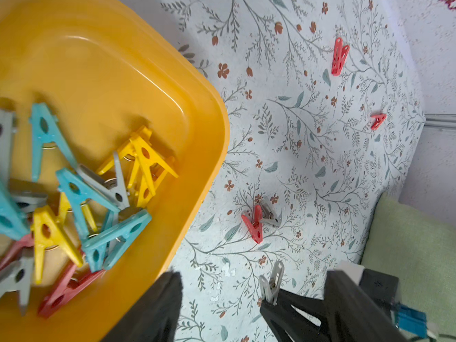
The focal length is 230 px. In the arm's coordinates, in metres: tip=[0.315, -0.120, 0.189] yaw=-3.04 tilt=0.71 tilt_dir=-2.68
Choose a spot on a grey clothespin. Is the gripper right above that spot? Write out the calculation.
Grey clothespin: at (266, 291)
Where the gripper would land: (151, 177)
Error right in the image ~ 0.091 m
Error up in the image ~ -0.129 m
Image right, in the arm's axes = (cos(yaw), sin(yaw)) = (cos(-3.04), sin(-3.04)) = (-0.995, -0.101)
Image up, in the arm's axes = (-sin(yaw), cos(yaw)) = (0.101, -0.995)
Move = error right * image right + error up * image up = 0.091 * (-0.995, -0.101) + (-0.129) * (0.101, -0.995) = (-0.104, 0.119) m
New position = tip + move = (0.315, -0.120) + (-0.104, 0.119) = (0.211, -0.001) m
Distance to move = sqrt((-0.104)**2 + 0.119**2) = 0.158 m
Lined up (within 0.02 m)? 0.158 >= 0.02, so no
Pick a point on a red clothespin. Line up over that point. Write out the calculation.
Red clothespin: at (340, 54)
Where the gripper would land: (151, 177)
Error right in the image ~ 0.332 m
Error up in the image ~ 0.133 m
Image right, in the arm's axes = (cos(yaw), sin(yaw)) = (cos(-3.04), sin(-3.04)) = (-0.995, -0.101)
Image up, in the arm's axes = (-sin(yaw), cos(yaw)) = (0.101, -0.995)
Move = error right * image right + error up * image up = 0.332 * (-0.995, -0.101) + 0.133 * (0.101, -0.995) = (-0.317, -0.166) m
New position = tip + move = (0.315, -0.120) + (-0.317, -0.166) = (-0.002, -0.286) m
Distance to move = sqrt((-0.317)**2 + (-0.166)**2) = 0.358 m
Lined up before moving (within 0.02 m)? 0.358 >= 0.02, so no
